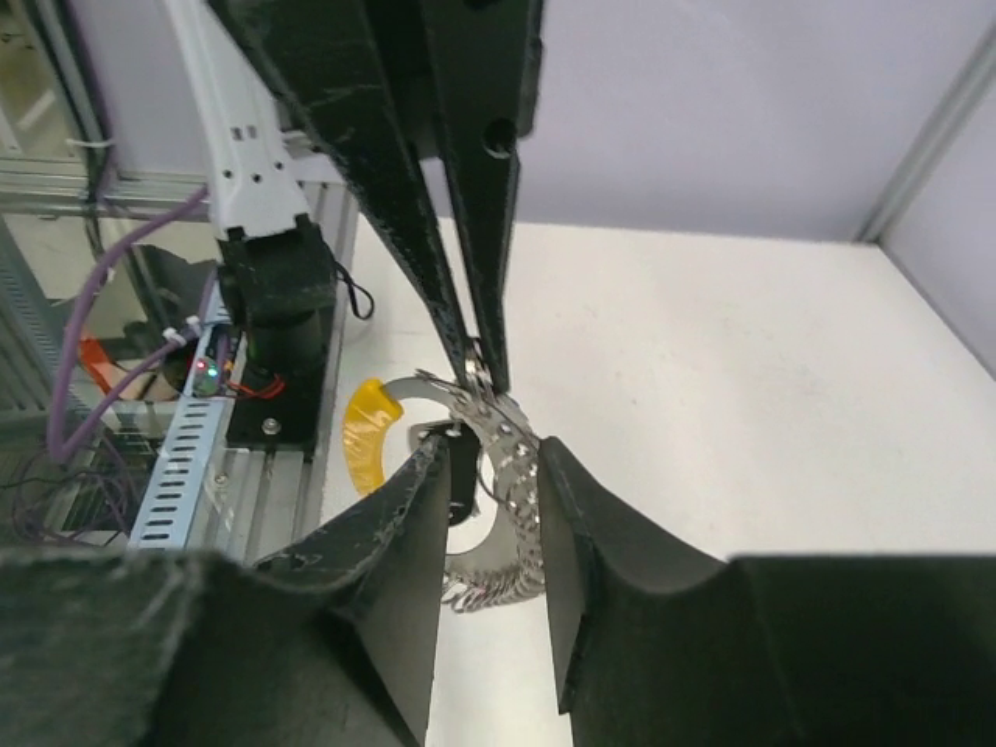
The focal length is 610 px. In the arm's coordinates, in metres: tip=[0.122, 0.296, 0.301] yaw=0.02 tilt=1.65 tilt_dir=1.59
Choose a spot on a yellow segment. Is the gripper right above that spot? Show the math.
Yellow segment: at (371, 411)
Going straight down, the gripper lands at: (440, 743)
Error right in the picture ≈ -0.037 m
Error up in the picture ≈ 0.041 m
Picture right, in the arm's axes = (cos(yaw), sin(yaw)) = (cos(0.02), sin(0.02)) = (1.000, 0.020)
Picture up, in the arm's axes = (-sin(yaw), cos(yaw)) = (-0.020, 1.000)
Move = error right × picture right + error up × picture up = -0.037 × (1.000, 0.020) + 0.041 × (-0.020, 1.000) = (-0.038, 0.040) m
Target = tip + move = (0.122, 0.296) + (-0.038, 0.040) = (0.084, 0.336) m
Distance to move = √((-0.038)² + 0.040²) = 0.055 m
Lined up (within 0.02 m)? 0.055 ≥ 0.02, so no
